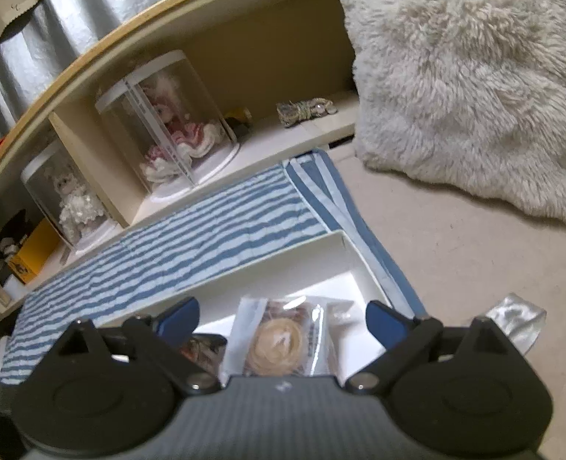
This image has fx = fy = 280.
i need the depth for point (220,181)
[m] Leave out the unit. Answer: 0.424
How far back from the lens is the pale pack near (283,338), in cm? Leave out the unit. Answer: 18.1
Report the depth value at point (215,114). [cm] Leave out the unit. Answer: 46.3
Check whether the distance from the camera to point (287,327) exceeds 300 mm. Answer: no
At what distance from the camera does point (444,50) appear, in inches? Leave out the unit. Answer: 7.0
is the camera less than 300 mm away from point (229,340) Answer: yes
